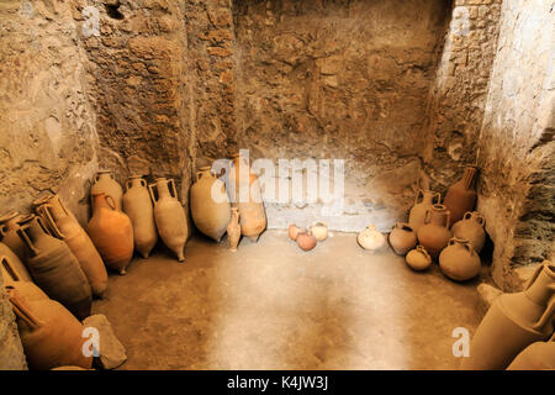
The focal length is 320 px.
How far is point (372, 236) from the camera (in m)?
2.656
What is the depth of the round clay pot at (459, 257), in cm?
223.6
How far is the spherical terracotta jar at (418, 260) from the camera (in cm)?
239.8
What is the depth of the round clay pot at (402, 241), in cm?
256.4
